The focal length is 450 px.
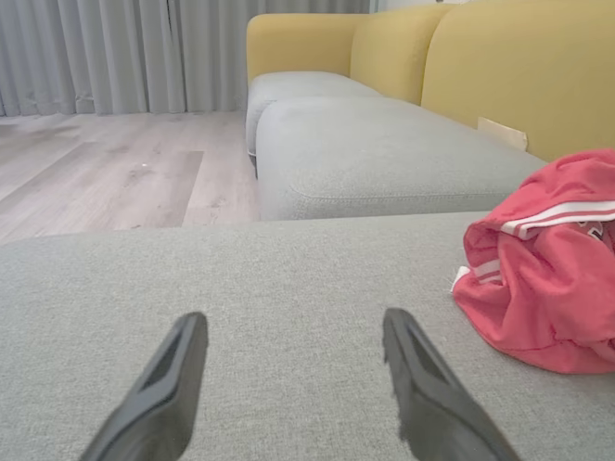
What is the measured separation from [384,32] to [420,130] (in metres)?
1.27

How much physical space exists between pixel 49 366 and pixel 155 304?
8.6 centimetres

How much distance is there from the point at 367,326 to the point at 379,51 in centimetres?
215.4

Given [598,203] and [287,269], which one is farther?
[287,269]

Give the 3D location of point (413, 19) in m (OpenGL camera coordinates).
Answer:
(0.408, 0.811, -1.862)

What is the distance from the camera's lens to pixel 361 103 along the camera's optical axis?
1469 millimetres

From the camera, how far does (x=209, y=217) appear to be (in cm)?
161.0

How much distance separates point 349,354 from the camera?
28.8cm

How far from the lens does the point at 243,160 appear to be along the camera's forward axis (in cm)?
235.1

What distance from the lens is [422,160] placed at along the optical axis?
2.791ft

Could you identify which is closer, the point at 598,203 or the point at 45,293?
the point at 598,203

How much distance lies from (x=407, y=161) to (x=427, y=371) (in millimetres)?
791

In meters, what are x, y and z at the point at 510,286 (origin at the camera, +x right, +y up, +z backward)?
(0.129, -0.036, -0.288)

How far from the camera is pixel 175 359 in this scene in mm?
86

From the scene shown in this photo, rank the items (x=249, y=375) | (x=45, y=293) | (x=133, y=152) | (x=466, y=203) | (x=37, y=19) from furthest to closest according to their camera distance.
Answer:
(x=37, y=19) > (x=133, y=152) > (x=466, y=203) > (x=45, y=293) > (x=249, y=375)

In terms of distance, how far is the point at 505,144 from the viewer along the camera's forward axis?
1090 millimetres

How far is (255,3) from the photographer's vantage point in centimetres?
364.9

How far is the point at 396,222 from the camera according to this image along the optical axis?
513 millimetres

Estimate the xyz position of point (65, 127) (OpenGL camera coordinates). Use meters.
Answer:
(-1.676, 0.712, -3.160)

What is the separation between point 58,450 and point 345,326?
190 mm

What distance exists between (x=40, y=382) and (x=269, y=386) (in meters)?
0.14

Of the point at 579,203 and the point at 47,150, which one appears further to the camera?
the point at 47,150

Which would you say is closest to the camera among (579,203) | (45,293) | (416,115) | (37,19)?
(579,203)
